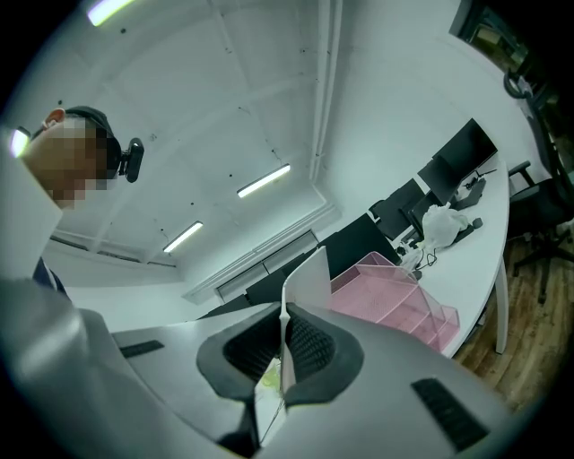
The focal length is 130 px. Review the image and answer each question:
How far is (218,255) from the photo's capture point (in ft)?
11.232

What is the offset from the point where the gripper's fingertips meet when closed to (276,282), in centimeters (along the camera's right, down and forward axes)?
(-7.5, 34.6, 89.7)

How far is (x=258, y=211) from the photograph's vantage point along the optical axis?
140.89 inches

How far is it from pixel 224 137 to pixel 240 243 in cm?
247.7

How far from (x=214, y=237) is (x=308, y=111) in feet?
12.303

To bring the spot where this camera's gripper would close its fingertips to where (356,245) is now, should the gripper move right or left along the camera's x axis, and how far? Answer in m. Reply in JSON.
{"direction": "right", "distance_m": 0.337}

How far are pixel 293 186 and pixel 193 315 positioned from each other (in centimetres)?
450.1

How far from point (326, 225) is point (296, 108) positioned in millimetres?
2820

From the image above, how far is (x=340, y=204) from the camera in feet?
11.668

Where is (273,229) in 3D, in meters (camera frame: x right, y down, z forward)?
(-0.371, -0.031, 3.506)

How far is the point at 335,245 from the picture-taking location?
2.021ft

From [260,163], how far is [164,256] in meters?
3.716

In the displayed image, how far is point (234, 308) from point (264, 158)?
107.20 inches

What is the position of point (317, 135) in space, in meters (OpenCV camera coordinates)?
(0.548, -1.712, 2.105)

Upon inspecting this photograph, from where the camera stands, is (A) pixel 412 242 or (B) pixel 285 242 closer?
(A) pixel 412 242

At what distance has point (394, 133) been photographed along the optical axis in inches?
48.93

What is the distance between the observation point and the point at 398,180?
1.616m

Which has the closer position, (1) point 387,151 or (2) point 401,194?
(2) point 401,194

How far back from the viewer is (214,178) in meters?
2.354

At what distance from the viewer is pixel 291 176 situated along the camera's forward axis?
3.592m

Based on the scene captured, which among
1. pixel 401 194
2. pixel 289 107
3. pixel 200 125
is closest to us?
pixel 401 194

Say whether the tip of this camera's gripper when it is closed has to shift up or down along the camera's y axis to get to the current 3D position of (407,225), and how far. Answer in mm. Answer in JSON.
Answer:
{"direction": "up", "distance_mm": 101}

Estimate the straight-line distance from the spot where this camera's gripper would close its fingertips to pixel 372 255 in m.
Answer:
0.530

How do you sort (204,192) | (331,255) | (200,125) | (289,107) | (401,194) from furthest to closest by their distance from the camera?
1. (204,192)
2. (289,107)
3. (200,125)
4. (401,194)
5. (331,255)

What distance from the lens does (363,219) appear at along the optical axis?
0.635 meters

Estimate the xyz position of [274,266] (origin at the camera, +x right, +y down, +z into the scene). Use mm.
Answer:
(-345, 988, 3677)

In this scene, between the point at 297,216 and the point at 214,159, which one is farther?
the point at 297,216
